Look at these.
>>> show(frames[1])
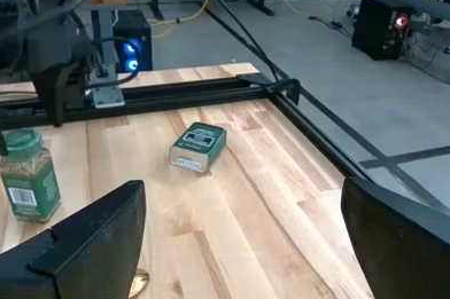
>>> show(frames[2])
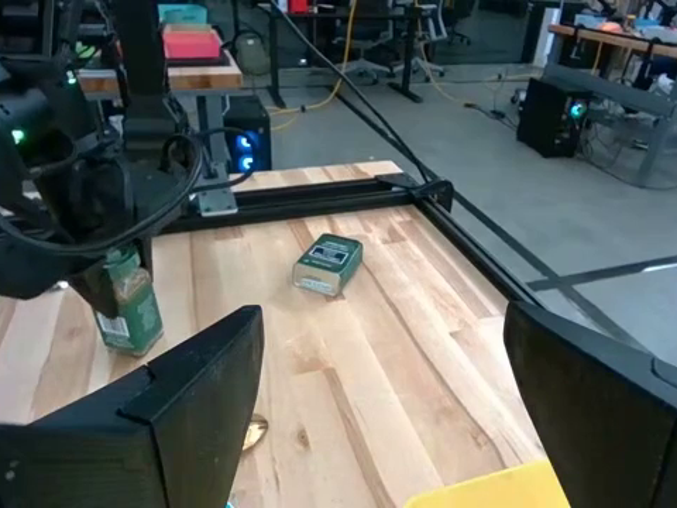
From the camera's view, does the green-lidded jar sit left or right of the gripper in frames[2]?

left

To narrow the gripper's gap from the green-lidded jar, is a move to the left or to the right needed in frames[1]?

left

